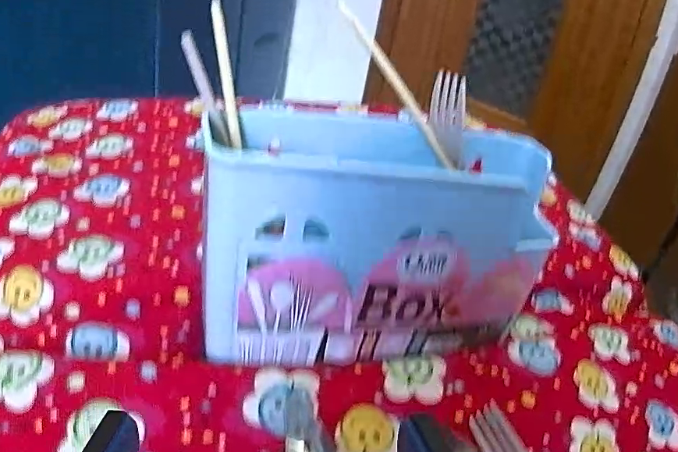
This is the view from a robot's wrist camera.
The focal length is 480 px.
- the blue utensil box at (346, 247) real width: 128mm
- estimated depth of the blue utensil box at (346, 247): 203mm
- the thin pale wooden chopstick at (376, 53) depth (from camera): 224mm
